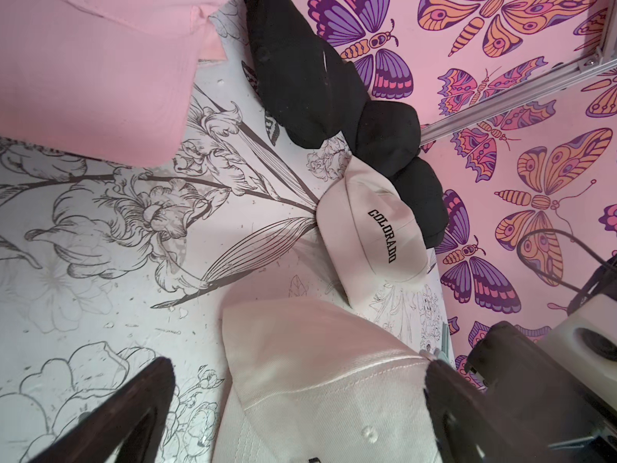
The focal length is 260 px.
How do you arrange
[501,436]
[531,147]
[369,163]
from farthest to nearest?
1. [531,147]
2. [369,163]
3. [501,436]

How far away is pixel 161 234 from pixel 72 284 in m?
0.06

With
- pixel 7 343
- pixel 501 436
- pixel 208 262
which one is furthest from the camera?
pixel 208 262

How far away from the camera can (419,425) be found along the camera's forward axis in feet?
0.51

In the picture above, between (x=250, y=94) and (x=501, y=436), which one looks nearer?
(x=501, y=436)

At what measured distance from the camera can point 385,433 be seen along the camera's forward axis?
15.5 cm

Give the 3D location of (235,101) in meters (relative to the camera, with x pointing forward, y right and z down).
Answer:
(0.283, -0.081, -0.135)

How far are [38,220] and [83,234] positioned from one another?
22 mm

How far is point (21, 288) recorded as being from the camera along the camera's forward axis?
141mm

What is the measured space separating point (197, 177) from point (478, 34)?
1.924ft

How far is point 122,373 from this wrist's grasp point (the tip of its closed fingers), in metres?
0.14

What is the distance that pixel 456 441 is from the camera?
8.7 cm

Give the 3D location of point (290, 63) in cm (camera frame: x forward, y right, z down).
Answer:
(27.9, -2.0, -17.1)

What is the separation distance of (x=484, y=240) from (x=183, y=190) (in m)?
0.75

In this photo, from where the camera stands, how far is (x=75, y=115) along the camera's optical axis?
134mm

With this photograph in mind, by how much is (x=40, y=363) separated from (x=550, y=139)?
91.3cm

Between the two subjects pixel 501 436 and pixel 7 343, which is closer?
pixel 501 436

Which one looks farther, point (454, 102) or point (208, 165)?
point (454, 102)

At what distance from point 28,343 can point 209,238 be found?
0.409 ft

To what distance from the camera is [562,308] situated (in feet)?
1.95

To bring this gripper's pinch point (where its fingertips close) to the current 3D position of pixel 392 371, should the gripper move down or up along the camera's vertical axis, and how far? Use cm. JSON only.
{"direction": "down", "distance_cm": 3.1}

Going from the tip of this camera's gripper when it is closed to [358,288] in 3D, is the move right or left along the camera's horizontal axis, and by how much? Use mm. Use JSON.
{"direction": "right", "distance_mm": 76}

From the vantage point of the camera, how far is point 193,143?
9.27 inches

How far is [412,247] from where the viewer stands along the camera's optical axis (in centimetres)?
42.1

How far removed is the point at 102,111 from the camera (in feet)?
0.49

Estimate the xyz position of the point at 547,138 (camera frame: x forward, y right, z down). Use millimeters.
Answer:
(631, 569, -207)

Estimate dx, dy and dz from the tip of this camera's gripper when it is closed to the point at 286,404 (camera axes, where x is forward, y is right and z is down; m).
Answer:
(0.074, -0.012, 0.056)
